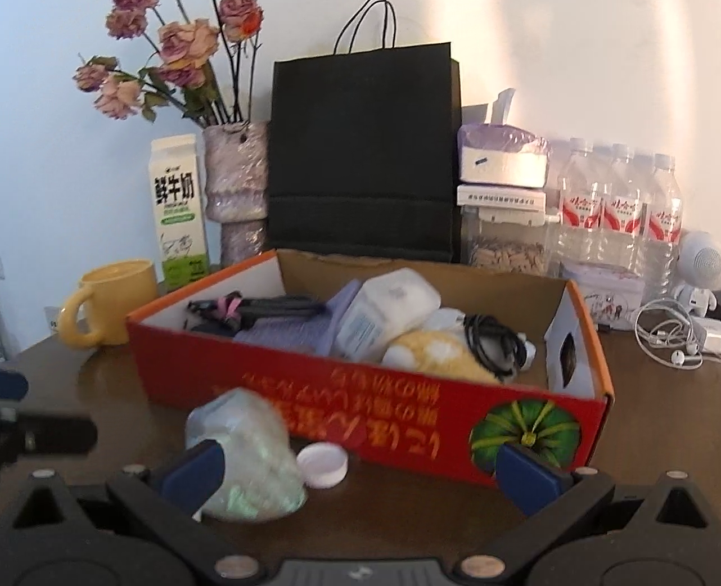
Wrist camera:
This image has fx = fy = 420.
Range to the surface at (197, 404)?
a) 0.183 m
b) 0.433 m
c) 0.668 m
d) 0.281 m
d) 0.281 m
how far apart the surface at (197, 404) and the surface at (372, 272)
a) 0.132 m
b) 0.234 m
b) 0.234 m
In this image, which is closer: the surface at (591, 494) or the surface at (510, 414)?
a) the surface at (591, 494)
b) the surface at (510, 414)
a) the surface at (591, 494)
